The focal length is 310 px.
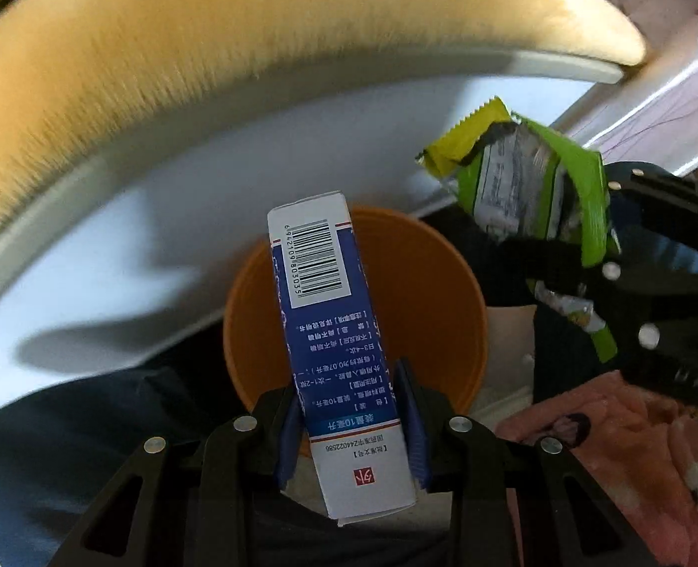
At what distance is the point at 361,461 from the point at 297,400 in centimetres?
2.9

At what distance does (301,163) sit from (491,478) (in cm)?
19.5

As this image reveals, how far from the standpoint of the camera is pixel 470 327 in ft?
0.965

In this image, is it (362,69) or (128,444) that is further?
(128,444)

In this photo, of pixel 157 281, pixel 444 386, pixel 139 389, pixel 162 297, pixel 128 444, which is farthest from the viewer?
pixel 444 386

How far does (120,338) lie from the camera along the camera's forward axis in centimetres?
27.4

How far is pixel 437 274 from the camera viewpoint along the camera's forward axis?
1.056 ft

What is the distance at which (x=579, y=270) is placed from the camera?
3.27 inches

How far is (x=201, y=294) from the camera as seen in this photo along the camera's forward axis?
319 mm

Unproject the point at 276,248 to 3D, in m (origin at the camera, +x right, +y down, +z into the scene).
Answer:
(-0.027, -0.013, 0.109)

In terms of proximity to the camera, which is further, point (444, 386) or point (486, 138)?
point (444, 386)

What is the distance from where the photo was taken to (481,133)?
0.104 m

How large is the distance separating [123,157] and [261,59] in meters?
0.057

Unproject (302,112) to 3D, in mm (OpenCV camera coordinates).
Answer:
(-24, -87, 137)

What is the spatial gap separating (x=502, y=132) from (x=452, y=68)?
6.9 cm

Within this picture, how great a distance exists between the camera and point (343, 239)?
11.0 cm

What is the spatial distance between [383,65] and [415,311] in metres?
0.316

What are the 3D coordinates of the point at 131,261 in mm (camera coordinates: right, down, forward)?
(-149, -16, 171)

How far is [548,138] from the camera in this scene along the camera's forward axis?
73 millimetres

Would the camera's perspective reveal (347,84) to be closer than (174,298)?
Yes

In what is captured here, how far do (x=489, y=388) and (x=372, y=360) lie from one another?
0.994ft

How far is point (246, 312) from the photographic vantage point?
0.268 metres

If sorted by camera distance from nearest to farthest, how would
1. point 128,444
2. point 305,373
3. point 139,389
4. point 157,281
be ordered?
point 305,373 → point 128,444 → point 139,389 → point 157,281
